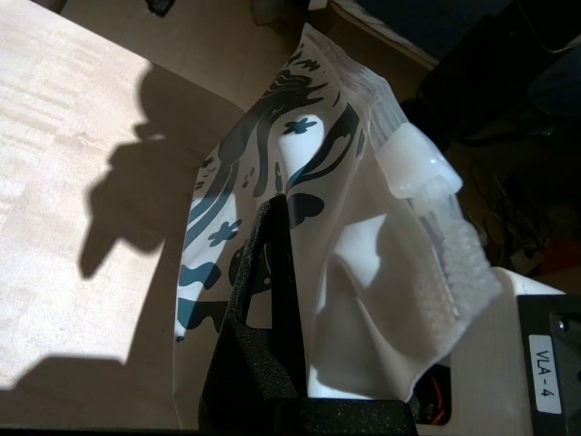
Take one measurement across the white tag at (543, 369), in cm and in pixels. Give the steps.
Actual size ≈ 4.0 cm
Endpoints: (539, 335), (549, 413)
Apparent size = √((549 − 539)² + (413 − 335)²) = 79 px
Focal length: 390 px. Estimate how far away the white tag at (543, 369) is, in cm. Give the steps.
Depth = focal length × actual size ÷ apparent size = 390 × 4.0 ÷ 79 = 19.7 cm
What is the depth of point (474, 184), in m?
1.633
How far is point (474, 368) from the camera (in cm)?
24.2
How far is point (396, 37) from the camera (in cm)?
120.6
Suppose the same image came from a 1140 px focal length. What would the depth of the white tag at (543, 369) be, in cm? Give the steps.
Depth = focal length × actual size ÷ apparent size = 1140 × 4.0 ÷ 79 = 57.7 cm
